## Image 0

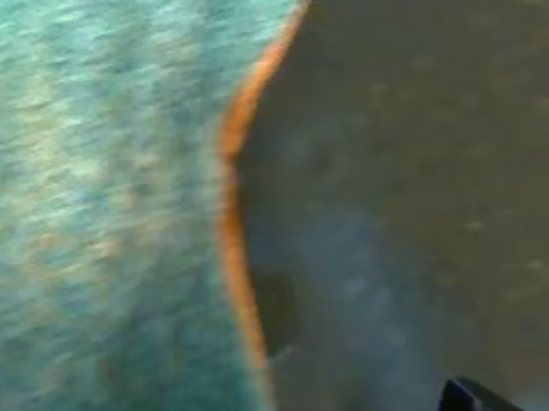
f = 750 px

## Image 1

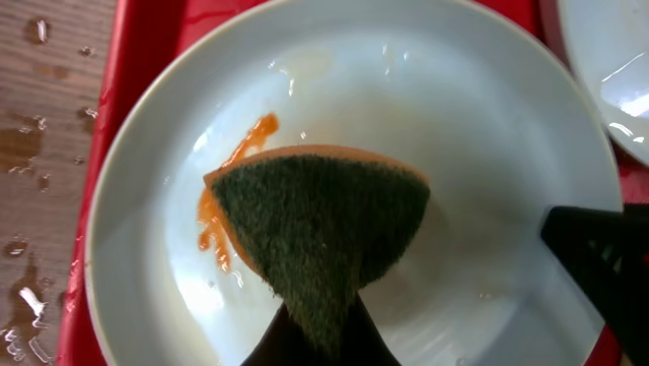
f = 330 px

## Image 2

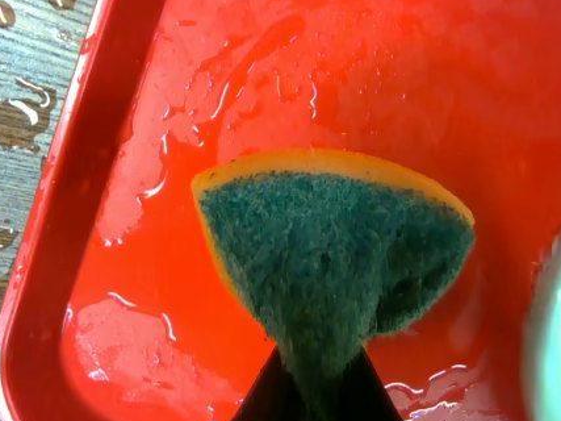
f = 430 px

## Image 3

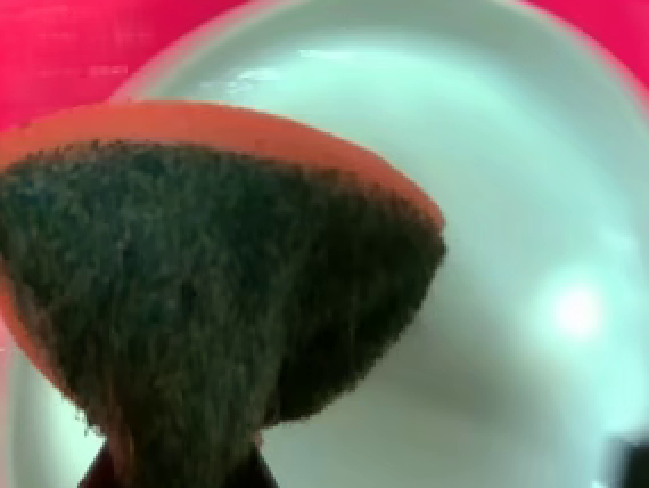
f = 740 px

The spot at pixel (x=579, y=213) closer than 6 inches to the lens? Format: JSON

{"result": false}

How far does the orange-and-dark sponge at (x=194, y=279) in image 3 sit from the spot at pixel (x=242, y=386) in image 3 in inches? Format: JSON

{"result_in": 0.5}

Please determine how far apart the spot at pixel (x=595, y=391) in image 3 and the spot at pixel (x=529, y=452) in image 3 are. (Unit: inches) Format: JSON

{"result_in": 1.0}

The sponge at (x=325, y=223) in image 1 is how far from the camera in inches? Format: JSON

{"result_in": 2.8}

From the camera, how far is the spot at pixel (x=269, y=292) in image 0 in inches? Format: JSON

{"result_in": 4.9}

